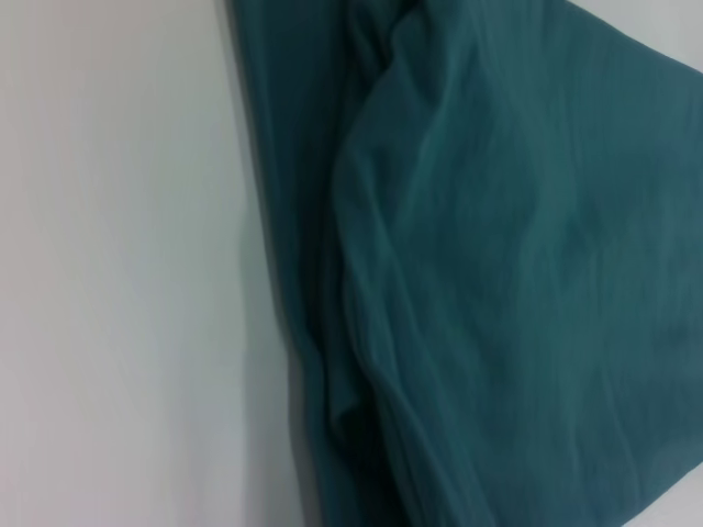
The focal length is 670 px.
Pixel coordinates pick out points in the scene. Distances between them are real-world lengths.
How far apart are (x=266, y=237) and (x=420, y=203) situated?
0.178 ft

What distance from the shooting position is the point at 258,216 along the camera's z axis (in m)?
0.192

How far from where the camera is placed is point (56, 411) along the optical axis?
0.145m

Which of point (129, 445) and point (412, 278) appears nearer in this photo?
point (129, 445)

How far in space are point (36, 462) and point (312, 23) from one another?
0.152m

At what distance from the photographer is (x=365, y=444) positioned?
194 mm

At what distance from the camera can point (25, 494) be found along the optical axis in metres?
0.138

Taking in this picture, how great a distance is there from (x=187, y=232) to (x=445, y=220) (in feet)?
0.299

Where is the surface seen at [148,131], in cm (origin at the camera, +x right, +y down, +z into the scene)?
(-5.0, -3.5, 17.2)

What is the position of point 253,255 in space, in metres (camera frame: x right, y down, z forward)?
(-0.026, -0.004, 0.188)

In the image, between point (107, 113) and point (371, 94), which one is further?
point (371, 94)

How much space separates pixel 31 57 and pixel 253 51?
65mm

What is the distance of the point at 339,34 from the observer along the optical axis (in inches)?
8.86

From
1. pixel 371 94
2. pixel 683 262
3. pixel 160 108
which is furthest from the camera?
pixel 683 262

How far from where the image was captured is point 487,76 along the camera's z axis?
0.226 meters

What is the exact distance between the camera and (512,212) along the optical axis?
24.6 cm

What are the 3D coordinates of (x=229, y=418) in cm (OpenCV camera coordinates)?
(-3.0, 3.9, 17.4)

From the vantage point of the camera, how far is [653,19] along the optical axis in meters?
0.446

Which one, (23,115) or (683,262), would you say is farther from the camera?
(683,262)

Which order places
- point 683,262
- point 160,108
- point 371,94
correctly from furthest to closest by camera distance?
point 683,262 → point 371,94 → point 160,108

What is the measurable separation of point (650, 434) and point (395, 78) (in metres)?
0.225

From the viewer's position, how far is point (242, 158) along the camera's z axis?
0.191m
